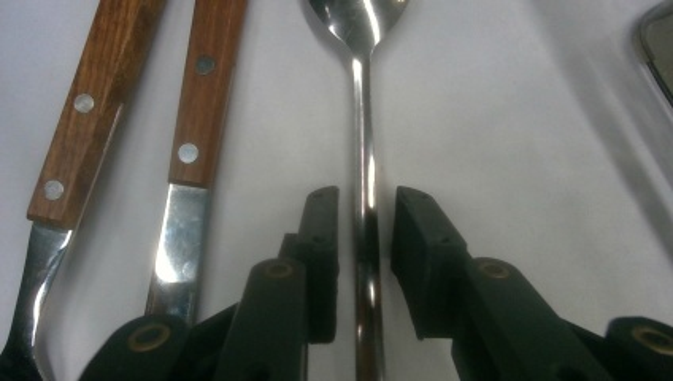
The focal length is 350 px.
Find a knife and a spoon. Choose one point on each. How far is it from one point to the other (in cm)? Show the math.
Knife: pixel (202, 137), depth ≈ 10.3 cm
Spoon: pixel (357, 19), depth ≈ 9.3 cm
Difference across the image ≈ 5.5 cm
Depth difference = 10.3 − 9.3 = 1.0 cm
Straight-line distance = √(difference across the image² + depth difference²) = √(5.5² + 1.0²) = 5.6 cm
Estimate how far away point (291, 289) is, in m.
0.062
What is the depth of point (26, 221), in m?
0.113
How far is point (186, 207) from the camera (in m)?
0.106
